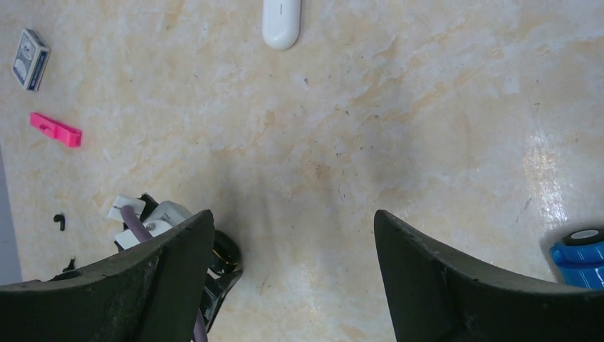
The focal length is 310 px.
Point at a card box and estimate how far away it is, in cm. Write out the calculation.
Location: (30, 58)
Edge pixels: (22, 86), (38, 35)
Size in pixels = sqrt((38 - 22)**2 + (86 - 35)**2) = 53 px
True size ~ 9.7 cm
Distance = focal length * true size / size in pixels = 310 * 9.7 / 53 = 56.7 cm
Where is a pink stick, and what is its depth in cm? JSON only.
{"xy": [55, 130], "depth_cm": 52.2}
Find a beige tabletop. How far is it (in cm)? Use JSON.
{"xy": [399, 107], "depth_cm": 27.6}
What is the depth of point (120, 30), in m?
0.450
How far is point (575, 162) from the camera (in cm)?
22.2
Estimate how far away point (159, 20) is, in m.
0.410
